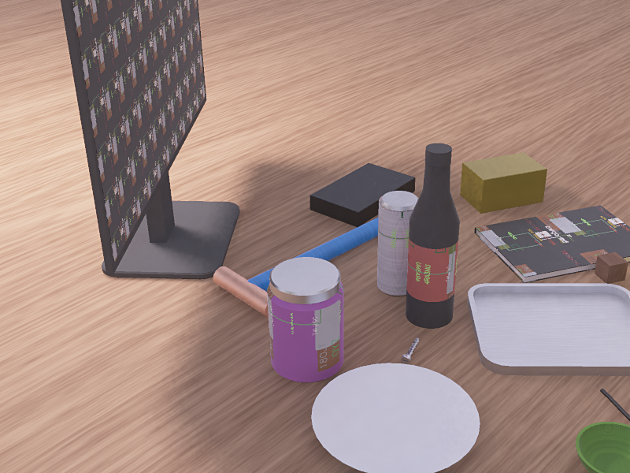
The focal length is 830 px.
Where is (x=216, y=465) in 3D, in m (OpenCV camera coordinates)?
(-0.100, 0.232, 0.843)

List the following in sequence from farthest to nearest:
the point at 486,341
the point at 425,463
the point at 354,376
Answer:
1. the point at 486,341
2. the point at 354,376
3. the point at 425,463

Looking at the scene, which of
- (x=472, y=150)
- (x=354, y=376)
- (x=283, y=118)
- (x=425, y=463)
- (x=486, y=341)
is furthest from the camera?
(x=283, y=118)

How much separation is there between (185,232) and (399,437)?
519mm

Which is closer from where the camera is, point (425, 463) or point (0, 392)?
point (425, 463)

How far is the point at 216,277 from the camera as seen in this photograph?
112.0 cm

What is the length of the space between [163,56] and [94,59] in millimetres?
284

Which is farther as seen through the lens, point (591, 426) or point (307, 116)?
point (307, 116)

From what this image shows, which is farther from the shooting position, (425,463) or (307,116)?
(307,116)

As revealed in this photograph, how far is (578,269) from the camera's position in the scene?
3.760ft

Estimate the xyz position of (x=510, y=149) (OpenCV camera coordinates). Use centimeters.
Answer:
(35.6, -15.8, 151.6)

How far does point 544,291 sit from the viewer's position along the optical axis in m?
1.099

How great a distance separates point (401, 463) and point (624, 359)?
0.323 m

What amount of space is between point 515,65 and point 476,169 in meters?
0.720

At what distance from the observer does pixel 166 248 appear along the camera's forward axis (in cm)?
120.6

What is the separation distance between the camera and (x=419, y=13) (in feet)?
7.732

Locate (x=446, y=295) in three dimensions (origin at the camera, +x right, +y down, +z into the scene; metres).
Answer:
(0.162, 0.072, 1.021)

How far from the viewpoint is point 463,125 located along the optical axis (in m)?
1.619

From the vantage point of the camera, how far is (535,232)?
1.225 m

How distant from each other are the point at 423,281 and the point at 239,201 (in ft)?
1.454

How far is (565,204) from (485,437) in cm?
56.6

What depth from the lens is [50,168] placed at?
1482mm

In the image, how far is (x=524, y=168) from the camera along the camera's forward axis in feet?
4.285
